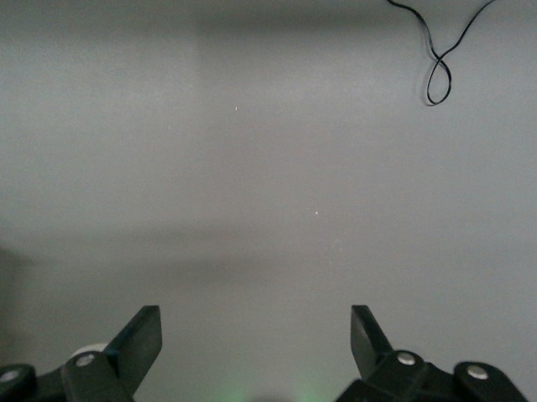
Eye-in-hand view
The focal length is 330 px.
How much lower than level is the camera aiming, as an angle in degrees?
77
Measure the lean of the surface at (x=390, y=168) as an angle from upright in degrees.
90
